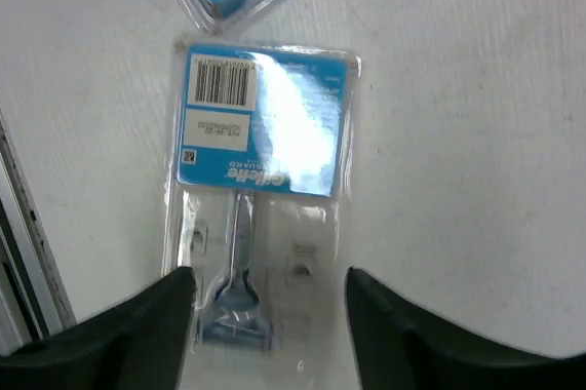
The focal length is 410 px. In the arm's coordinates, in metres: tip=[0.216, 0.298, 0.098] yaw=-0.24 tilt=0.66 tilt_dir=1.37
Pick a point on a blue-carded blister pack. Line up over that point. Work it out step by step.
Blue-carded blister pack: at (262, 139)
Spot straight below the gripper: (269, 216)
Error right in the image ≈ -0.003 m
Error up in the image ≈ 0.046 m
Image right, in the arm's axes = (cos(yaw), sin(yaw)) = (cos(-0.24), sin(-0.24)) = (0.971, -0.238)
Image up, in the arm's axes = (-sin(yaw), cos(yaw)) = (0.238, 0.971)
Move = error right × image right + error up × image up = -0.003 × (0.971, -0.238) + 0.046 × (0.238, 0.971) = (0.008, 0.045) m
New position = tip + move = (0.216, 0.298) + (0.008, 0.045) = (0.224, 0.343) m
Length of the move = √(0.008² + 0.045²) = 0.046 m
Lined up before the move (within 0.02 m)? 0.046 ≥ 0.02, so no
